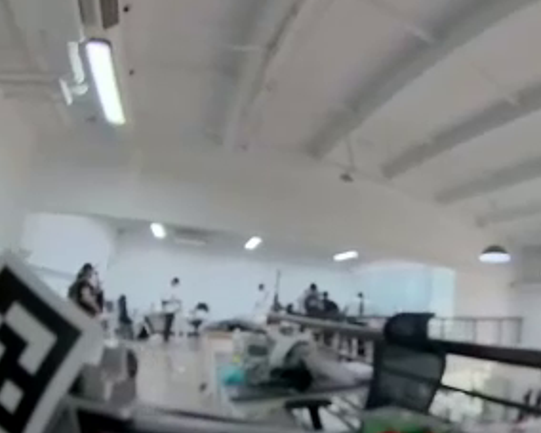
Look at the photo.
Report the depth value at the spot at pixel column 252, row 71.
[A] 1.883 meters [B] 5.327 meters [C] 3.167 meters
[C]
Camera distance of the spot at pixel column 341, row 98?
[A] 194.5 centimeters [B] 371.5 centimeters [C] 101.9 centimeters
[B]
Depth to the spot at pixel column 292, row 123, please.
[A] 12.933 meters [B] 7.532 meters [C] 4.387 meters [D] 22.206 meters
[C]
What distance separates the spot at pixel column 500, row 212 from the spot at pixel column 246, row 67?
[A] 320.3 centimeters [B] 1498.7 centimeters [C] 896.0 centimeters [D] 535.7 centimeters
[D]
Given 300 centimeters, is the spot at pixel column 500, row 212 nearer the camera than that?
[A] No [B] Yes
[A]
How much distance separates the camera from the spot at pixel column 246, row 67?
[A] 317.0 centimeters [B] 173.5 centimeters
[A]
